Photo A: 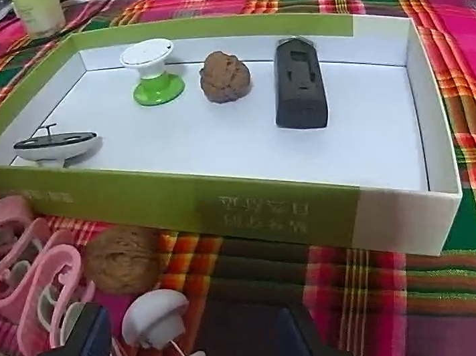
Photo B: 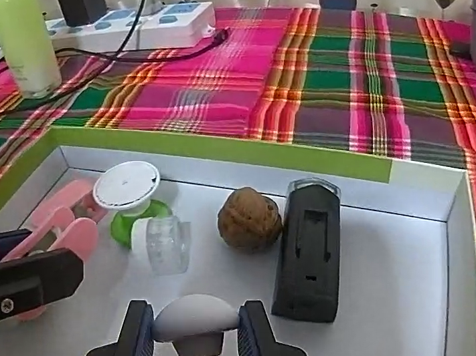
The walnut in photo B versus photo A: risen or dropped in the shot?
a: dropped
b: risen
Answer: a
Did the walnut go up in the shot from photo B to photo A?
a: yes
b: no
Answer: a
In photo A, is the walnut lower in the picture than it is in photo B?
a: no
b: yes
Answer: a
